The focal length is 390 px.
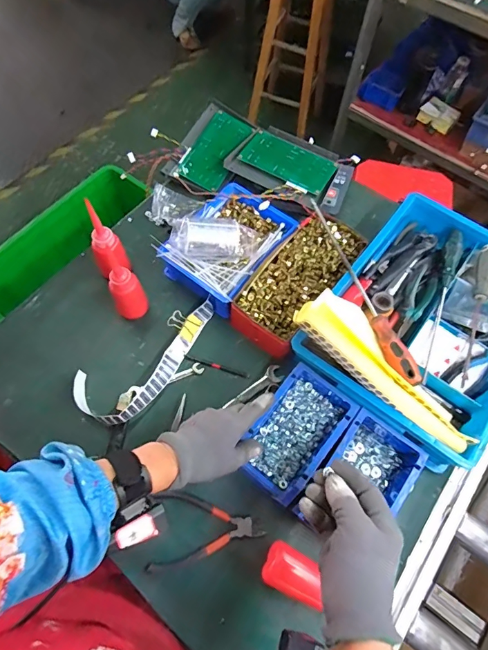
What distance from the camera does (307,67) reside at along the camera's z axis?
5.144ft

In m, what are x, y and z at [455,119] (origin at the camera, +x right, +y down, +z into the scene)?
(0.773, -0.753, 1.432)

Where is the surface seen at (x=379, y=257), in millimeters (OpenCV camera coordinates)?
(218, -110, 630)

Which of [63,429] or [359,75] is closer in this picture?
[63,429]

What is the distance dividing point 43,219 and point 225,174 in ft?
2.250

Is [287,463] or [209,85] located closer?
[287,463]

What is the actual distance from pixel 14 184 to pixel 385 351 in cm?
180.9

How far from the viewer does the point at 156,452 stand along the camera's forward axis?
1.414ft

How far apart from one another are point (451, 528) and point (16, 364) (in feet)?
2.247

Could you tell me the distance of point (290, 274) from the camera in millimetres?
648

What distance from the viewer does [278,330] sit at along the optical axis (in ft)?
2.002

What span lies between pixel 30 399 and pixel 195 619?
375mm

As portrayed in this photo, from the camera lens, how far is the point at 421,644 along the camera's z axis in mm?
511

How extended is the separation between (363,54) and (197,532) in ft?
5.057

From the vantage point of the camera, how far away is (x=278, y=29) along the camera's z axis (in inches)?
64.27

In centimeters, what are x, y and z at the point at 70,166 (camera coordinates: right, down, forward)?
(-79.1, -72.2, 178.0)

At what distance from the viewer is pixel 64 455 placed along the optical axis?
36.2cm

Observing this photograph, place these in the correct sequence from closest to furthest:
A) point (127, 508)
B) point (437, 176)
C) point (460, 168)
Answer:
1. point (127, 508)
2. point (437, 176)
3. point (460, 168)

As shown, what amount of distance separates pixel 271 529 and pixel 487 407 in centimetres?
34.2

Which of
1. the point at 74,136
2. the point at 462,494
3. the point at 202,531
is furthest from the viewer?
the point at 74,136

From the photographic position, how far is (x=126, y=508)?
39.7 centimetres

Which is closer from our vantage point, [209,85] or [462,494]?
[462,494]

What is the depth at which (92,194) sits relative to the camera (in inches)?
49.36
